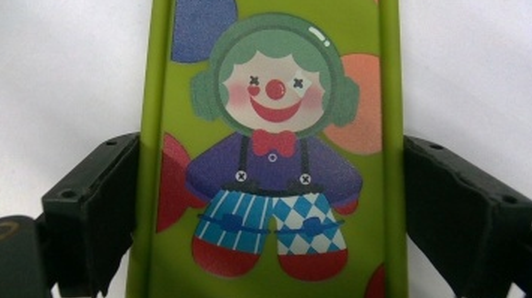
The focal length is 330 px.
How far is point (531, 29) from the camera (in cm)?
10.9
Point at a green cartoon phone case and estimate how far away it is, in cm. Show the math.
Position in the image: (271, 228)
Endpoints: (143, 127), (400, 127)
Size in the image = 400 - 143 = 257 px
Physical size: about 6.5 cm
Distance = focal length * physical size / size in the image = 330 * 6.5 / 257 = 8.3 cm
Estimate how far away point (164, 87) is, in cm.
8.5
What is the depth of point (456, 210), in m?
0.065
